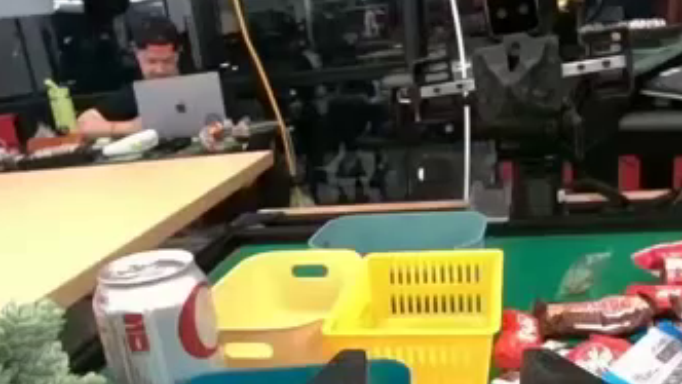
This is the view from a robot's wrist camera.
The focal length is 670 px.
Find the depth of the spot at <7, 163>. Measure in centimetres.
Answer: 232.4 centimetres, roughly.
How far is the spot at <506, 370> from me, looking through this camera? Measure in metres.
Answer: Looks like 0.439 metres.
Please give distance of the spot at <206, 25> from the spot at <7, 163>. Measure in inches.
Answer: That's roughly 59.4 inches.
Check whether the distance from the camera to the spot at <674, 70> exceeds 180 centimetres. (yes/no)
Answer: No.
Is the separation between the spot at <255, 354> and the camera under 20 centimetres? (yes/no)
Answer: No.
